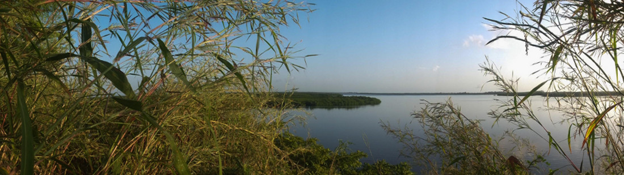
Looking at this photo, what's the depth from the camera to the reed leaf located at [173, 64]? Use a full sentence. From where the picture was taken, the reed leaf located at [173, 64] is about 1.85 meters away.
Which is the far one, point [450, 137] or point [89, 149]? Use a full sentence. As for point [450, 137] and point [89, 149], the farther away is point [450, 137].
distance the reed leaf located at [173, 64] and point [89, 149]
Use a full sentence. The vector from the reed leaf located at [173, 64] to point [89, 149] has a length of 0.64 meters.
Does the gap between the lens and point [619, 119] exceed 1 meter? yes
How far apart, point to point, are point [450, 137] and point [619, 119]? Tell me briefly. Straight-line distance, point [450, 137] to point [619, 119]: 0.92 meters.
